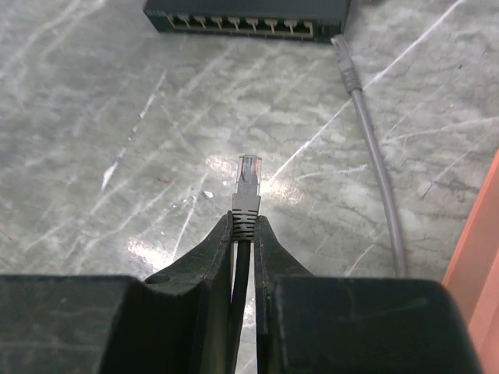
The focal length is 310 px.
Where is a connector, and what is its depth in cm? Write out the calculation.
Pixel: (245, 199)
Endpoints: (232, 197), (259, 198)
Size in pixels = sqrt((259 - 232)^2 + (198 - 197)^2) = 27 px
Physical size ≈ 1.3 cm
Distance = focal length * physical size / size in pixels = 310 * 1.3 / 27 = 14.9 cm
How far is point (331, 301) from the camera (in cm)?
3.2
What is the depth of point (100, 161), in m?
0.249
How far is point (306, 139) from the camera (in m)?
0.212
